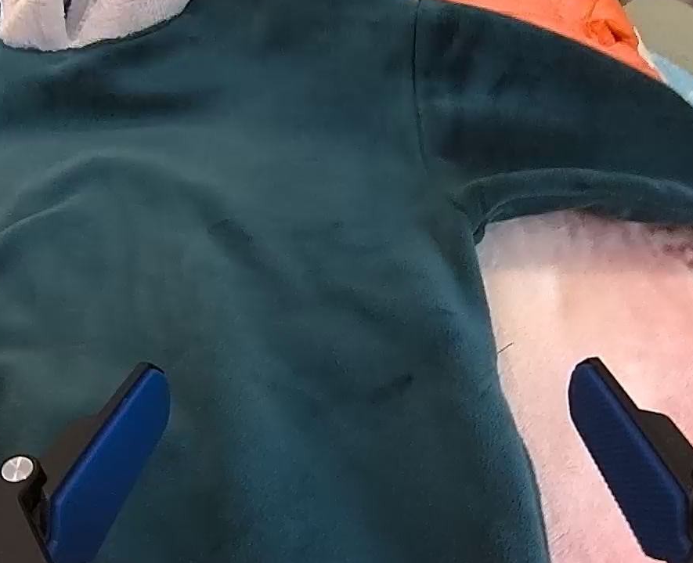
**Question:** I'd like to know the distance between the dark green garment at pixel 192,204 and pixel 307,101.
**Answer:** 10.5 cm

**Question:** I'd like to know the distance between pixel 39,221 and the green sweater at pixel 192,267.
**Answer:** 10.5 cm

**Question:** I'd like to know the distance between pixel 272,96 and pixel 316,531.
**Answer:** 25.9 cm

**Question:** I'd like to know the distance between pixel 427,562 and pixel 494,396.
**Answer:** 6.7 cm

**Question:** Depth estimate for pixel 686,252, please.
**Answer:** 24.9 cm

